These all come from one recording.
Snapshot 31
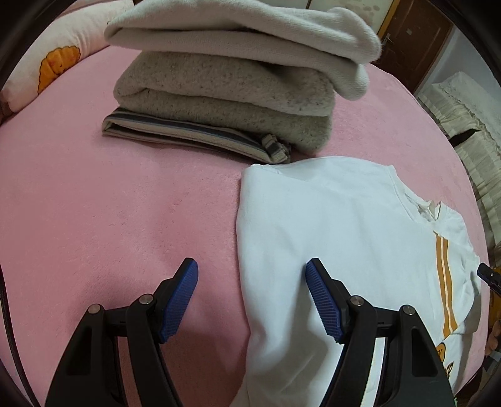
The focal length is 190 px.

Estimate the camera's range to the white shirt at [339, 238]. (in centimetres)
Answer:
14.2 centimeters
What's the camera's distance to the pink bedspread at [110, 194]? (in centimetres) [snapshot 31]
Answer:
13.6 centimeters
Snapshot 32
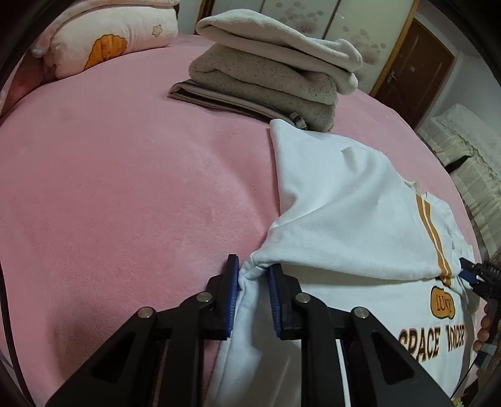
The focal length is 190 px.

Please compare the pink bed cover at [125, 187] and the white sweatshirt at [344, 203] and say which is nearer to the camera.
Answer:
the pink bed cover
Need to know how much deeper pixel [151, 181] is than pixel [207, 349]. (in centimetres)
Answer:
5.6 centimeters
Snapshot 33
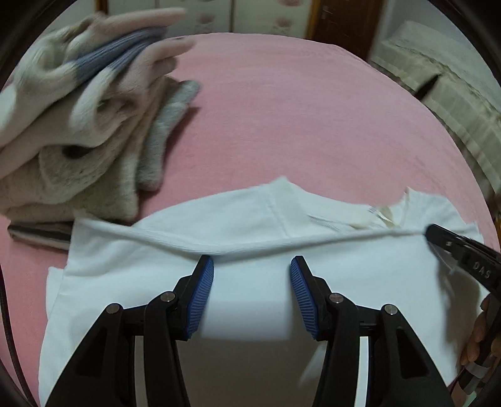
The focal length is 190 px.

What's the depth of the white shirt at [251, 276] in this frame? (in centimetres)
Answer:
11.6 centimeters
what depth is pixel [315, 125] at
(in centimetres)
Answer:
22.5 centimeters
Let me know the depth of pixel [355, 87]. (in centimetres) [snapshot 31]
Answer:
11.3 centimeters
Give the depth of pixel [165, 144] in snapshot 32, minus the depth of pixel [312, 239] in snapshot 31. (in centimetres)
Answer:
3.2 centimeters
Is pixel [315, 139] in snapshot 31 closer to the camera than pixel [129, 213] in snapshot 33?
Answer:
no
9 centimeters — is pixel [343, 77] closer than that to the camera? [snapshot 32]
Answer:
no
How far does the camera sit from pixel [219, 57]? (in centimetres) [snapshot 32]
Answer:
20.3 centimeters
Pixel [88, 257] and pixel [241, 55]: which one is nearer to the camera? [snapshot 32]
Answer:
pixel [88, 257]
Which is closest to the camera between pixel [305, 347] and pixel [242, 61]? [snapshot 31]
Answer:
pixel [305, 347]
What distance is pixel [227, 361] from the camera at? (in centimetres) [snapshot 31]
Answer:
9.8 centimeters
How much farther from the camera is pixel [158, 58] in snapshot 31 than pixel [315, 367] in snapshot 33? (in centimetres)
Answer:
2.6 centimeters
